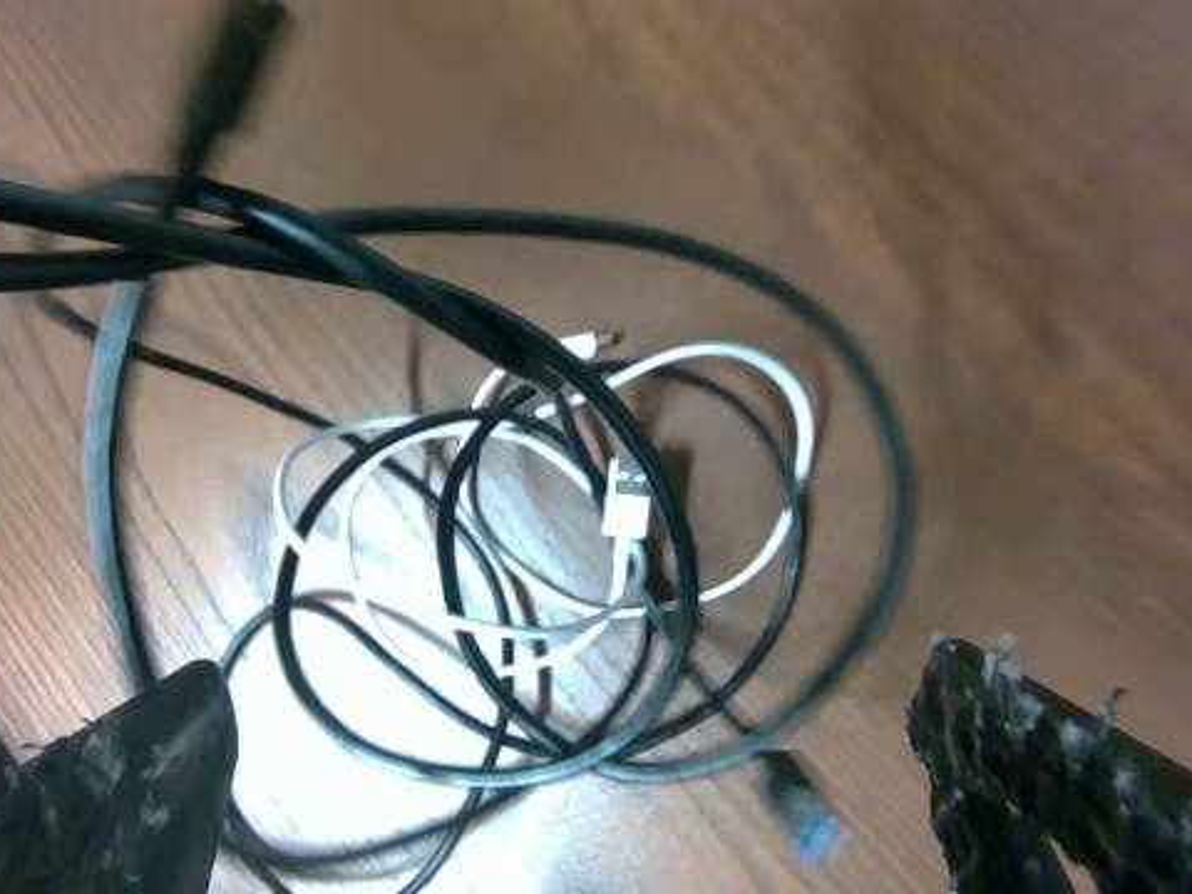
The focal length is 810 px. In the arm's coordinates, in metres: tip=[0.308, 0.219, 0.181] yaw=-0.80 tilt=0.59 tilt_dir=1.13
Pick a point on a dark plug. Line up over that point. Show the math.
Dark plug: at (813, 828)
Spot straight below the gripper: (679, 609)
Error right in the image ≈ 0.043 m
Error up in the image ≈ -0.072 m
Image right, in the arm's axes = (cos(yaw), sin(yaw)) = (cos(-0.80), sin(-0.80)) = (0.697, -0.717)
Image up, in the arm's axes = (-sin(yaw), cos(yaw)) = (0.717, 0.697)
Move = error right × image right + error up × image up = 0.043 × (0.697, -0.717) + (-0.072) × (0.717, 0.697) = (-0.022, -0.081) m
New position = tip + move = (0.308, 0.219) + (-0.022, -0.081) = (0.286, 0.138) m
Distance to move = √((-0.022)² + (-0.081)²) = 0.084 m
Lined up before moving (within 0.02 m)? 0.084 ≥ 0.02, so no
